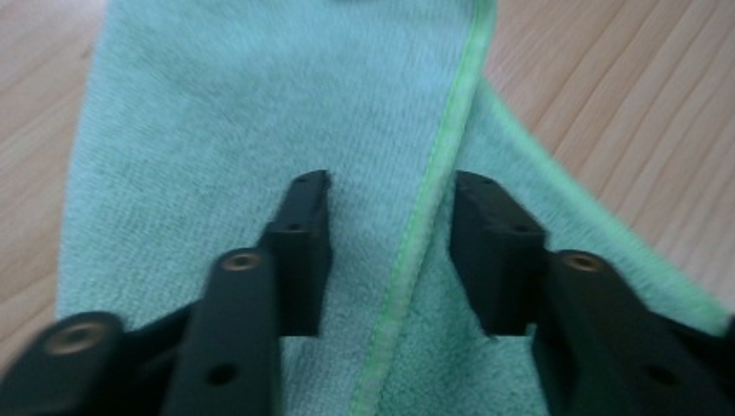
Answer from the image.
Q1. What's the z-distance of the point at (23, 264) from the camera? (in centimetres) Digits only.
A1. 12.3

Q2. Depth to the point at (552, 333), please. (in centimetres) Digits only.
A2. 6.9

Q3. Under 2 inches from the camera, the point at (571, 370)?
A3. no

